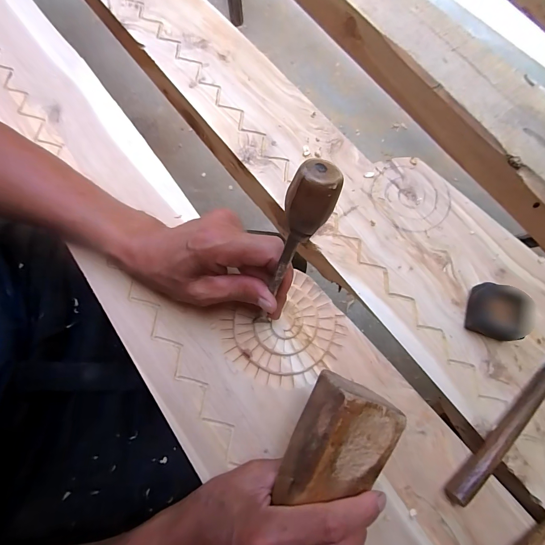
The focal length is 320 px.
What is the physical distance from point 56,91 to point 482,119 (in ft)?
1.748

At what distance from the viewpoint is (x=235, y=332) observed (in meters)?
0.319

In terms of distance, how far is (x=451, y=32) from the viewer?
0.441 metres

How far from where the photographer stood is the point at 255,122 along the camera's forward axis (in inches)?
15.65

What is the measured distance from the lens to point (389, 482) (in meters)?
0.288

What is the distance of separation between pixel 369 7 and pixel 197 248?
45.2cm

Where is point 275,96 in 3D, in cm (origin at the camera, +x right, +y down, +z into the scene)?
(0.4, -22.9, 41.3)

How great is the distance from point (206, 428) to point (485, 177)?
467 millimetres

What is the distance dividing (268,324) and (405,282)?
15.6 centimetres

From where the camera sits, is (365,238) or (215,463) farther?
(365,238)

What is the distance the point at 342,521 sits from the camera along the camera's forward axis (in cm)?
21.0

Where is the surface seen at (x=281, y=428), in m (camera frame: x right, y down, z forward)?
(0.009, 0.145, 0.296)

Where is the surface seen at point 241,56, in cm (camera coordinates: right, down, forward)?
(-4.2, -29.3, 43.0)

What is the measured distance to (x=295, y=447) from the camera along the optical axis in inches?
9.45

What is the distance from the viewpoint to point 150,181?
35.7 centimetres

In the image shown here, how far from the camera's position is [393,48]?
434 millimetres

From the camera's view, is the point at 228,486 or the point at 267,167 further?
the point at 267,167

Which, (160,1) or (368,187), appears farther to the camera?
(160,1)

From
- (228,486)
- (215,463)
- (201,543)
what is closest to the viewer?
(201,543)

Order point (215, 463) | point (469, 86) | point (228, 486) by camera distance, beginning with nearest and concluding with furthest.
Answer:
1. point (228, 486)
2. point (215, 463)
3. point (469, 86)

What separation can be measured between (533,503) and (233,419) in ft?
0.930

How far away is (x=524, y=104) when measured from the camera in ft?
1.363

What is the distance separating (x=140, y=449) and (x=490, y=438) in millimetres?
374
